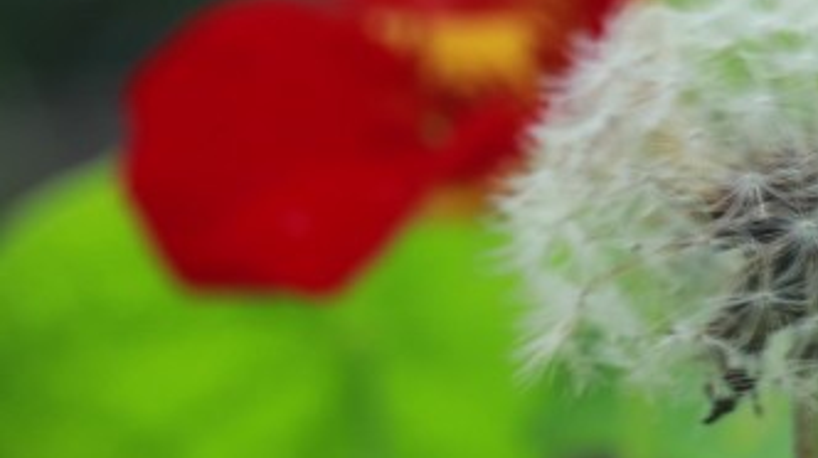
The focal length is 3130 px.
Input: Which is nearest the camera out of the orange flower center and the dandelion seed?
Output: The dandelion seed
